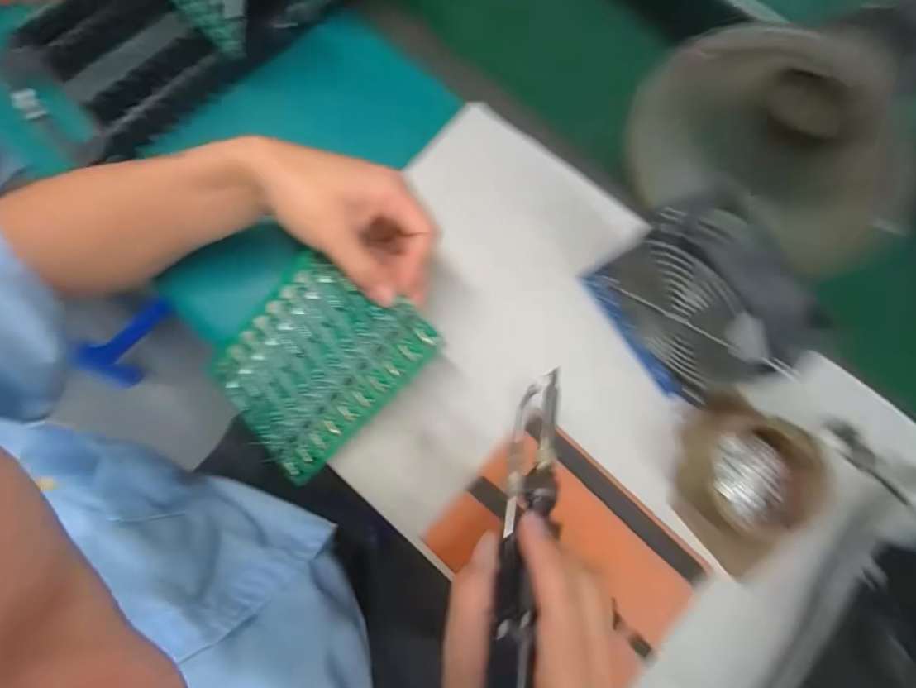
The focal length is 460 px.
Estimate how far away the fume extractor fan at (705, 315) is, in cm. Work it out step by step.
Edges: (661, 210), (787, 372)
True size: about 14.2 cm
Apparent size = sqrt((787 - 661)^2 + (372 - 210)^2) = 205 px
Distance from the camera = focal length * true size / apparent size = 460 * 14.2 / 205 = 31.9 cm
